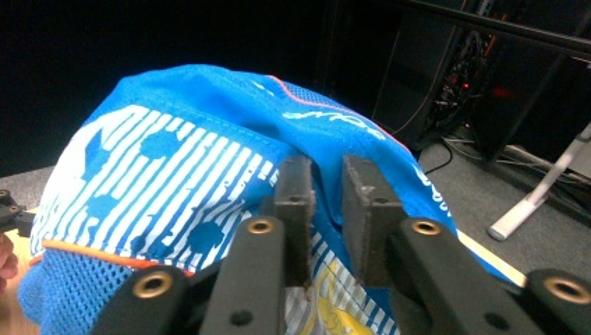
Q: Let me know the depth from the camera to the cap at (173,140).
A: 4.2in
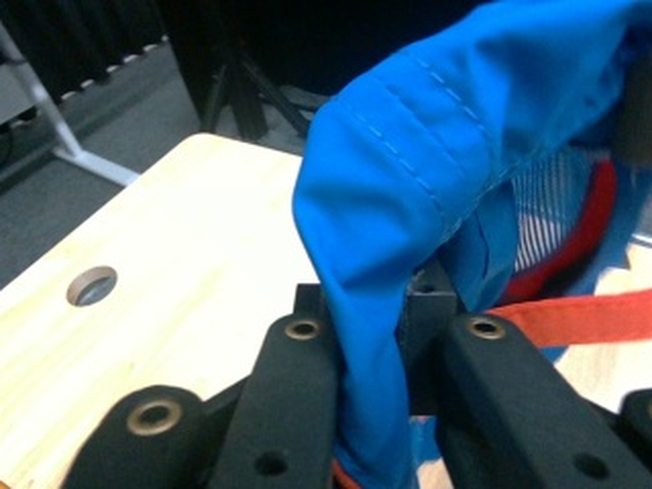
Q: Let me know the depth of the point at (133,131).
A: 70.8in
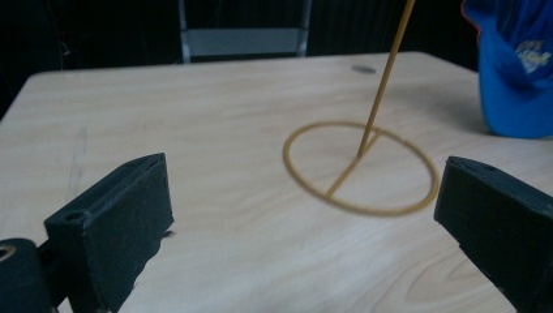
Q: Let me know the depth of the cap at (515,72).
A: 14.3in
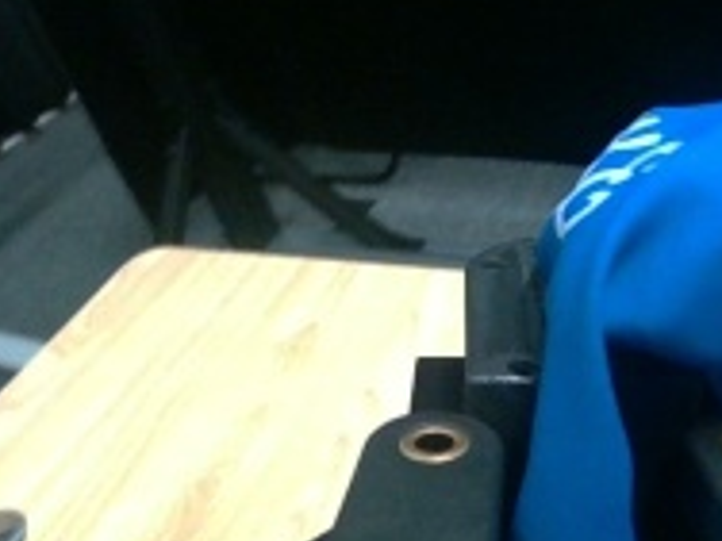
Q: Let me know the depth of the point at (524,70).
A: 59.3in
